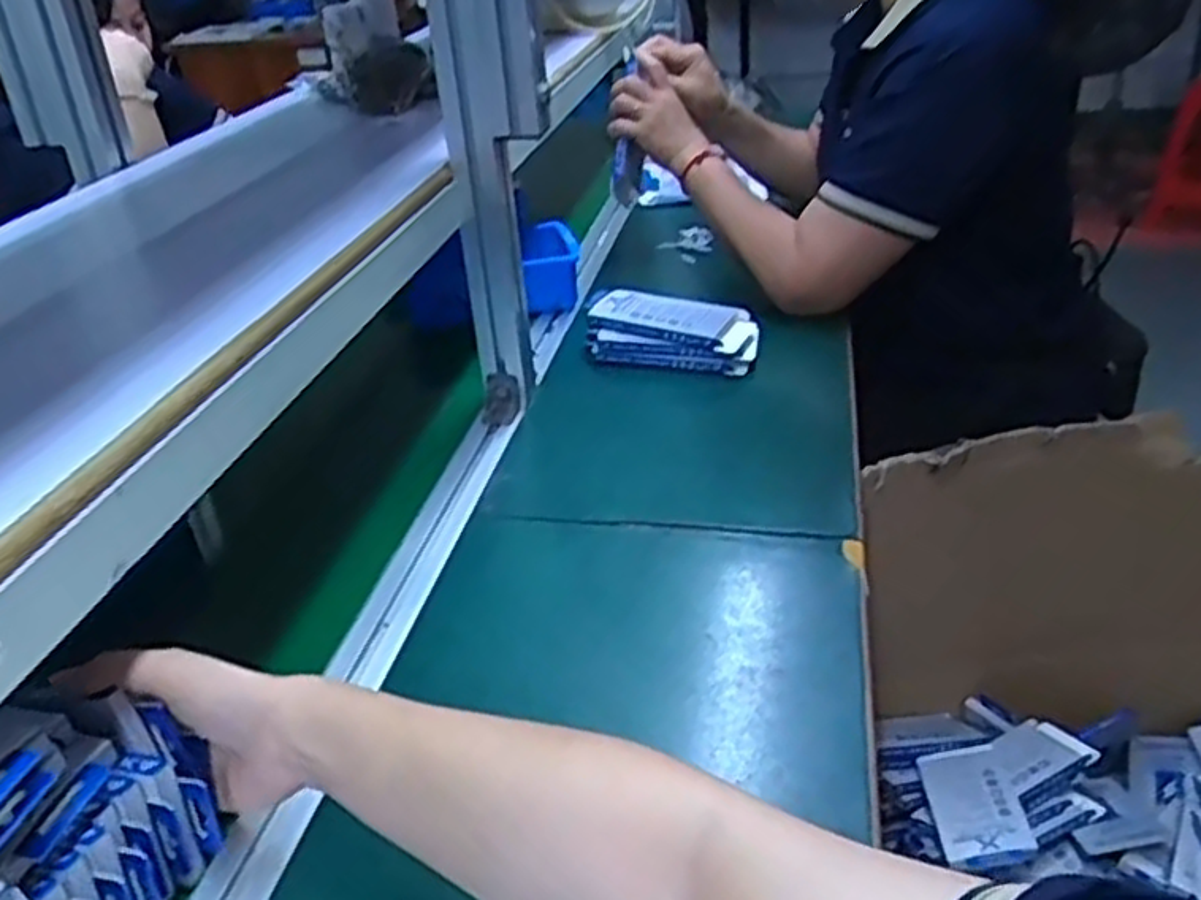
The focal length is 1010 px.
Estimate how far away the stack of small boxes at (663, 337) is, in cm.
102.2
